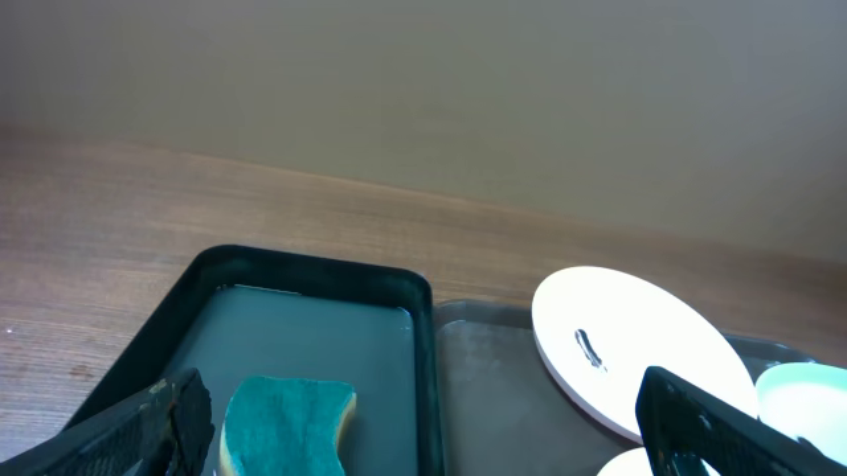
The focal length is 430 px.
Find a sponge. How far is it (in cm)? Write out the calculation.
Pixel: (289, 414)
Edges: (222, 426), (344, 426)
Size in the image = 344 − 222 = 122 px
Physical size ≈ 6.4 cm
Distance = focal length × physical size / size in the image = 430 × 6.4 / 122 = 22.6 cm
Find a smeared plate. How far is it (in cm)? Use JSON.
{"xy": [616, 328], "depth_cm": 39.7}
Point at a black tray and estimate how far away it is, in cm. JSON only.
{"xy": [269, 312], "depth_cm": 34.7}
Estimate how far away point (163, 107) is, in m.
0.567
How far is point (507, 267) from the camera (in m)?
0.491
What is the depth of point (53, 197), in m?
0.437
